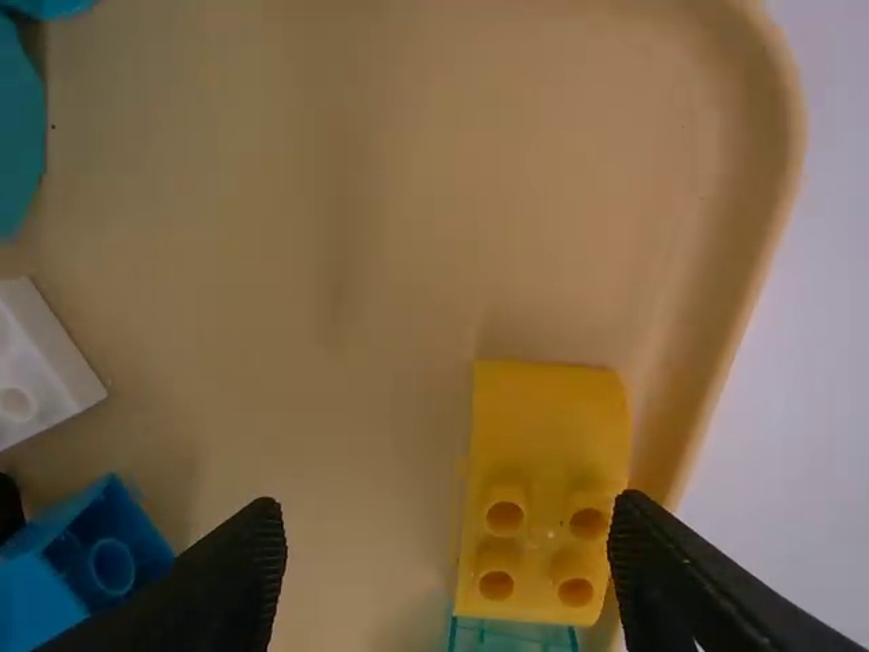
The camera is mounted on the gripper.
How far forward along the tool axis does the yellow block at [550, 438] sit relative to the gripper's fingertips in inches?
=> 0.6 in more.
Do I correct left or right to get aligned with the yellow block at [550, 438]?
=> My answer: right.
